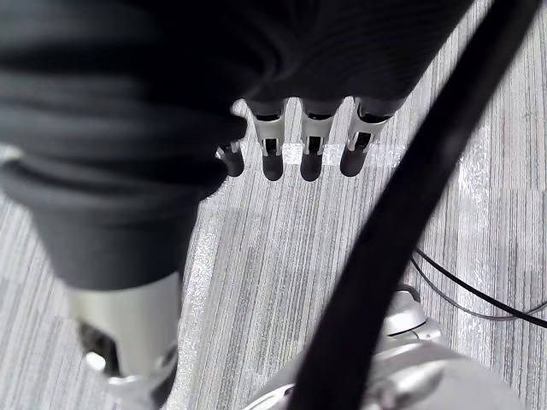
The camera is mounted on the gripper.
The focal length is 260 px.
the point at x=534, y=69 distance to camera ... 0.593 meters
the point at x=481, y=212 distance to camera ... 0.552 meters
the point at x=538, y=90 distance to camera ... 0.583 meters
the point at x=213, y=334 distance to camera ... 0.613 meters
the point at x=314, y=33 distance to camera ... 0.062 meters
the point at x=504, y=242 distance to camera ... 0.531 meters
